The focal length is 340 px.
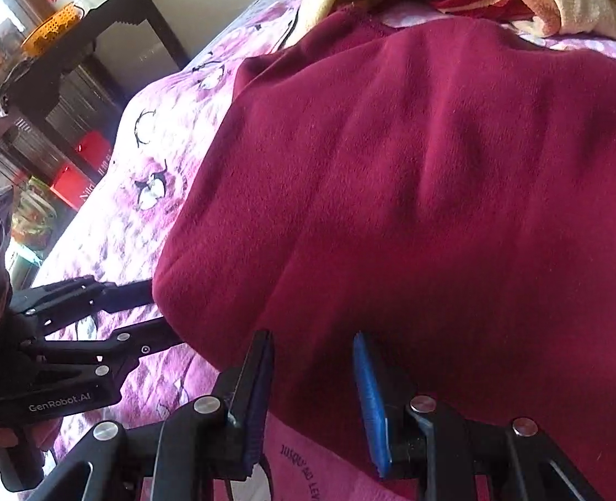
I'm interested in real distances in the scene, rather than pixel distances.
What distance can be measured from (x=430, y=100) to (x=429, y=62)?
0.025 m

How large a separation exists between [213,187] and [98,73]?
231.4cm

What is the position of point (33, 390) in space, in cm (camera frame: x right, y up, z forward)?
(-11.8, -6.0, 10.1)

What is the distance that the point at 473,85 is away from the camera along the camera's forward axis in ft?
0.420

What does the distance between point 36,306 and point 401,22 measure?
328 millimetres

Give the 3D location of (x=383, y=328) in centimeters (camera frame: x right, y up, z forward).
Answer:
(3.0, -3.0, 12.9)

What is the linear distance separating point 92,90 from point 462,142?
2449 mm

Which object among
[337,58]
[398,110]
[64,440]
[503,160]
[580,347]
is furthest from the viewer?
[64,440]

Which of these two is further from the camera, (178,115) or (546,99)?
(178,115)

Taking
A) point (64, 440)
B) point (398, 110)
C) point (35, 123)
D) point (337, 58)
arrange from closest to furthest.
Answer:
point (398, 110), point (337, 58), point (64, 440), point (35, 123)

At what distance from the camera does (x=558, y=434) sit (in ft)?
0.291

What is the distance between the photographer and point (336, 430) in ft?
0.418

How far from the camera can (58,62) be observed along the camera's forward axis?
0.933 meters

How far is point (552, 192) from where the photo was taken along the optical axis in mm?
113

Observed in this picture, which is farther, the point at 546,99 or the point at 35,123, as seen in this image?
the point at 35,123

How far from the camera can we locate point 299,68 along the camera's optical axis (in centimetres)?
19.7

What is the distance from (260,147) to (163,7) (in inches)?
65.36

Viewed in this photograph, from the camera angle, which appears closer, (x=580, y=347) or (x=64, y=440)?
(x=580, y=347)

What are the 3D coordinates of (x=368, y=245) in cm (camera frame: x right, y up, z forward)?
(2.6, 0.2, 14.4)

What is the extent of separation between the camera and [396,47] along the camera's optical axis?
15.8 centimetres

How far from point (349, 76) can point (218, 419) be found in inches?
6.77

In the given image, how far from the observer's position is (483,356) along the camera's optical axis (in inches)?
4.38

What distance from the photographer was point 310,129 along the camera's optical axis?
0.169 meters
